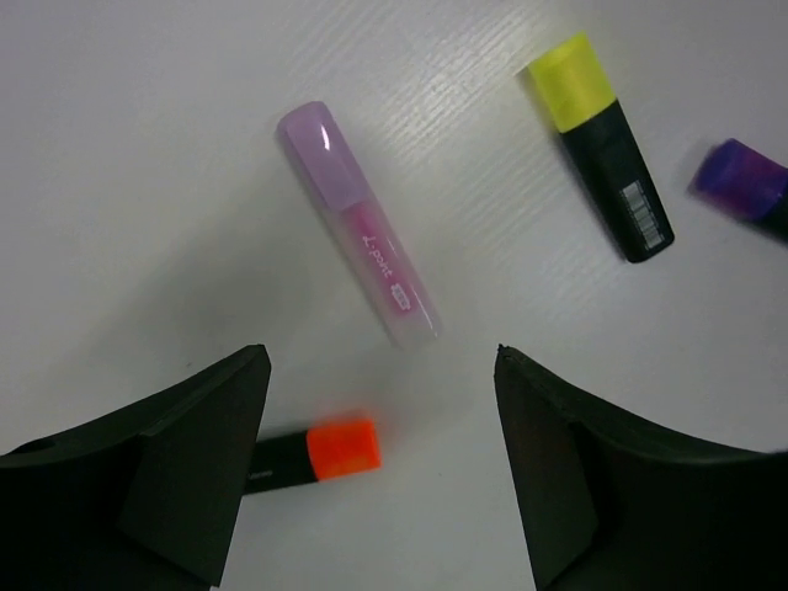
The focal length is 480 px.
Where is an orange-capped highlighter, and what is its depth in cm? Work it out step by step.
Position in the image: (333, 450)
Endpoints: (304, 431), (314, 481)
Size in the image = √((314 − 304)² + (481 − 431)²) = 51 px
Physical size ≈ 2.5 cm
Distance = focal length × physical size ÷ size in the image = 480 × 2.5 ÷ 51 = 23.5 cm
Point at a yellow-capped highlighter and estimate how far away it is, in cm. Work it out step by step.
Position in the image: (575, 91)
Endpoints: (555, 49), (655, 254)
Size in the image = √((655 − 555)² + (254 − 49)²) = 228 px
Physical size ≈ 10.2 cm
Distance = focal length × physical size ÷ size in the image = 480 × 10.2 ÷ 228 = 21.5 cm
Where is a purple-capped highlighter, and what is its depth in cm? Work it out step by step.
Position in the image: (315, 147)
Endpoints: (296, 110), (423, 343)
Size in the image = √((423 − 296)² + (343 − 110)²) = 265 px
Physical size ≈ 12.0 cm
Distance = focal length × physical size ÷ size in the image = 480 × 12.0 ÷ 265 = 21.7 cm
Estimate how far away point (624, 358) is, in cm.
24.9
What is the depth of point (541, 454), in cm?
9.9
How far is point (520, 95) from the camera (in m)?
0.21
